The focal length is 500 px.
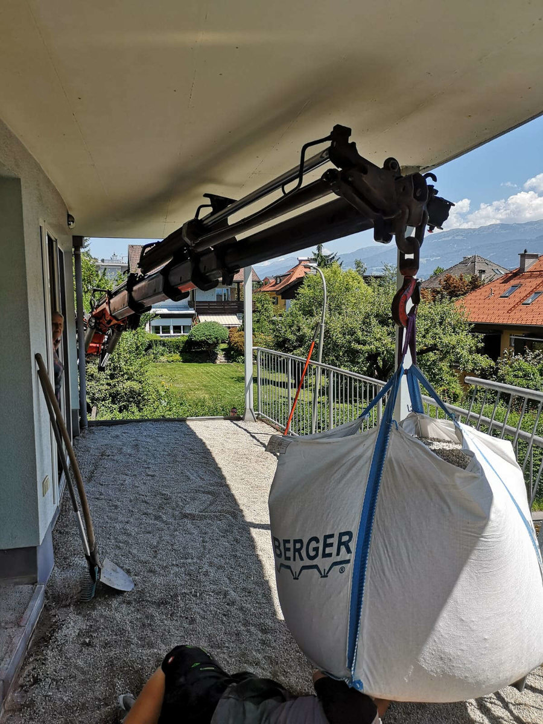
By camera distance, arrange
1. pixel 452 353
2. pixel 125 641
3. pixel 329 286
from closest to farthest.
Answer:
1. pixel 125 641
2. pixel 452 353
3. pixel 329 286

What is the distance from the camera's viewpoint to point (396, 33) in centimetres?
146

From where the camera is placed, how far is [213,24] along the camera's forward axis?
143 centimetres

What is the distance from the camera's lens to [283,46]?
154 centimetres

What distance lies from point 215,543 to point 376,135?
2.51m

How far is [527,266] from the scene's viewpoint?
2875 cm

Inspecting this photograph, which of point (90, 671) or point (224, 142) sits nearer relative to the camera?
point (90, 671)

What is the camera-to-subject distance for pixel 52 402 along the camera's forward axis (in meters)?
2.65

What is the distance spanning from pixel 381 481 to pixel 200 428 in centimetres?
513

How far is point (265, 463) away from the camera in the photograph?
190 inches

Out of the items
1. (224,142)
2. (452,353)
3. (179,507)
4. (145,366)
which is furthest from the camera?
(452,353)

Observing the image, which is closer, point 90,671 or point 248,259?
point 90,671

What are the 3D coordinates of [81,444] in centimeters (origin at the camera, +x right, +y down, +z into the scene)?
(-205, 90, 537)

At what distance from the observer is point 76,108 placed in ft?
6.88

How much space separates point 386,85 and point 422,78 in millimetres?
129

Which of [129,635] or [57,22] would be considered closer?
[57,22]

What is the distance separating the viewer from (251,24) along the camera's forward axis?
1.42 meters

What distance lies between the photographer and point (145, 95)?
1949 millimetres

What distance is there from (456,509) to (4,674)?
1.76m

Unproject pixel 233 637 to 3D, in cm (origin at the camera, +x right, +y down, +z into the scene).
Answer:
(-17, 123, 221)

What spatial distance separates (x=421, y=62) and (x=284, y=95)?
1.73 ft

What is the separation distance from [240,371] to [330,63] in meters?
22.4

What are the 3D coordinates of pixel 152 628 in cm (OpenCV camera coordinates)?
(-54, 121, 225)
